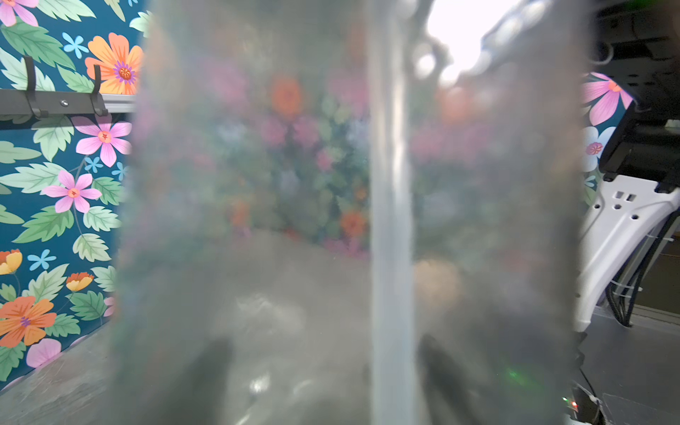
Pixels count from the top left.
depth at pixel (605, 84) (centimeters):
46
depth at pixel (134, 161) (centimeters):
38
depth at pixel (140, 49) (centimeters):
48
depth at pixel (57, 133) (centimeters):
40
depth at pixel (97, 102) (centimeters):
41
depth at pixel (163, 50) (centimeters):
38
